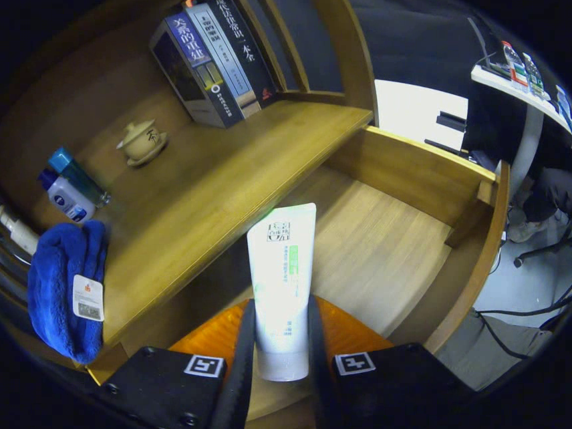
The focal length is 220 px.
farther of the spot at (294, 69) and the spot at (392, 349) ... The spot at (294, 69)
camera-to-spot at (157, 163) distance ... 0.298 meters
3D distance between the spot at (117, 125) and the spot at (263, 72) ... 0.299 meters
